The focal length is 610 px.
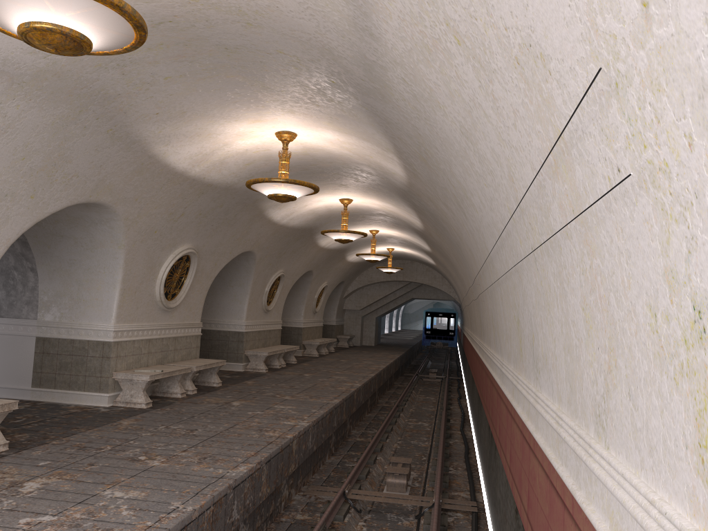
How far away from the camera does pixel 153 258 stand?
32.8 feet

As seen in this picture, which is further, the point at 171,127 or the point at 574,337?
the point at 171,127

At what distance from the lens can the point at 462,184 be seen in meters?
5.23

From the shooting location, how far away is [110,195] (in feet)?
26.2

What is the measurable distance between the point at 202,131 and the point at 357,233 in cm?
537

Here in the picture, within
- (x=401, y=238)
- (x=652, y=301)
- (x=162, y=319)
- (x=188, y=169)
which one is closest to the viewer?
(x=652, y=301)

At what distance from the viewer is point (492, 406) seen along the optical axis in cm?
724

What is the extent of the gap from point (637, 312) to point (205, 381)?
1144 centimetres

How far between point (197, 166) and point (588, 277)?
770 cm

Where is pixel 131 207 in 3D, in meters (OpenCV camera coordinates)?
(-3.12, -0.82, 8.59)

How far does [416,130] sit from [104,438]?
503 centimetres

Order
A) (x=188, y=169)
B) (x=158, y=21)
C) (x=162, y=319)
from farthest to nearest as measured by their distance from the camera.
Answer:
(x=162, y=319)
(x=188, y=169)
(x=158, y=21)

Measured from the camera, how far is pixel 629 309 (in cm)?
159

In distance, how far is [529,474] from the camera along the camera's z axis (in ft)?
12.4

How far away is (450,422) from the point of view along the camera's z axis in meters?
15.4

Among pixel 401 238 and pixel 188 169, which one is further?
pixel 401 238

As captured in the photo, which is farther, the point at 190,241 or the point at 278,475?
the point at 190,241

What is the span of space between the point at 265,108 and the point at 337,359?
45.0 feet

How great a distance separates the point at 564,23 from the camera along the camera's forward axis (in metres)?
1.53

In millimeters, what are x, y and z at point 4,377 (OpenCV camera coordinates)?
(-5438, 1737, 9539)

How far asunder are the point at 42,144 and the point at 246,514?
4.32 metres

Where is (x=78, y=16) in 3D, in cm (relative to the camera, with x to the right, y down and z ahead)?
(-153, -138, 341)

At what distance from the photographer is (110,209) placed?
830cm
